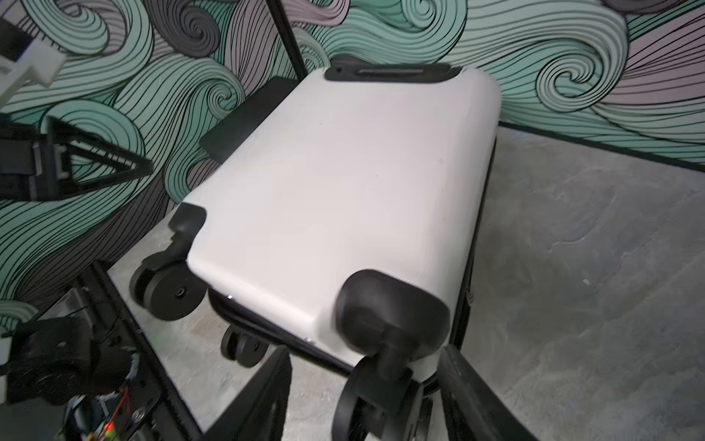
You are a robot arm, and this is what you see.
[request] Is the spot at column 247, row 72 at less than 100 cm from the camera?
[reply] Yes.
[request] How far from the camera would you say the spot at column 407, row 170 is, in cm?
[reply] 23.2 cm.
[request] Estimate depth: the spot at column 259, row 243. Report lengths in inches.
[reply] 8.7 in.
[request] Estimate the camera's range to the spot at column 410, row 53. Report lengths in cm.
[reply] 56.8 cm.
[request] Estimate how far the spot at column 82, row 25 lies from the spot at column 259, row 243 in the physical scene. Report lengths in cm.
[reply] 59.1 cm.
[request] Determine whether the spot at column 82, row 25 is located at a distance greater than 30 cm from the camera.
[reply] Yes.
